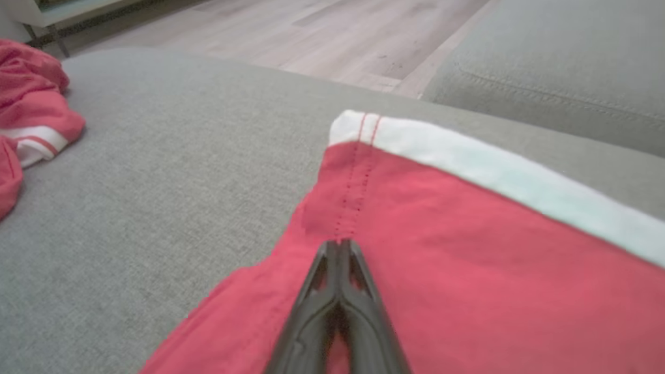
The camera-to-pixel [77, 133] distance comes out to 22 cm.
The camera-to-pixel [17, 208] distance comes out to 17 cm.
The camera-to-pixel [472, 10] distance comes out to 157 cm.
